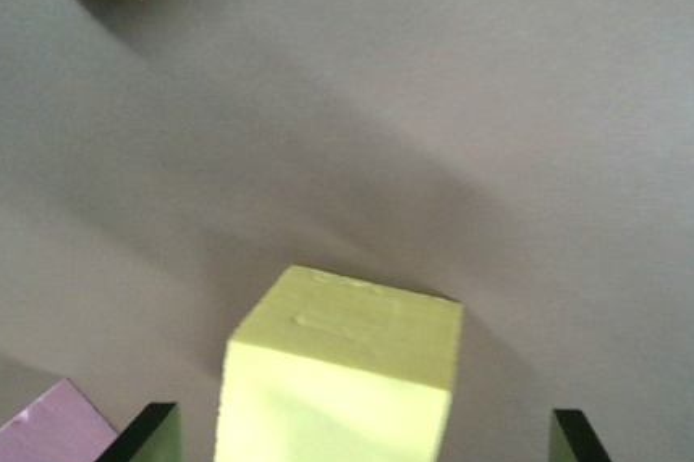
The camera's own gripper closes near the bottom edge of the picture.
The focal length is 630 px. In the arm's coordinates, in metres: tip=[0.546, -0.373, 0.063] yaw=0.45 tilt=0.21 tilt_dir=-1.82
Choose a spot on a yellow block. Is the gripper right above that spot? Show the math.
Yellow block: pixel (338, 362)
Where the gripper would land: (373, 419)
Offset right in the picture ≈ -0.010 m
Offset up in the picture ≈ 0.017 m
Picture right, in the arm's axes = (cos(yaw), sin(yaw)) = (cos(0.45), sin(0.45)) = (0.900, 0.435)
Picture up, in the arm's axes = (-sin(yaw), cos(yaw)) = (-0.435, 0.900)
Move = offset right · picture right + offset up · picture up = -0.010 · (0.900, 0.435) + 0.017 · (-0.435, 0.900) = (-0.016, 0.011) m
Goal = tip + move = (0.546, -0.373) + (-0.016, 0.011) = (0.530, -0.362) m
Length of the move = √((-0.016)² + 0.011²) = 0.019 m
Lined up (within 0.02 m)? 0.019 < 0.02, so yes
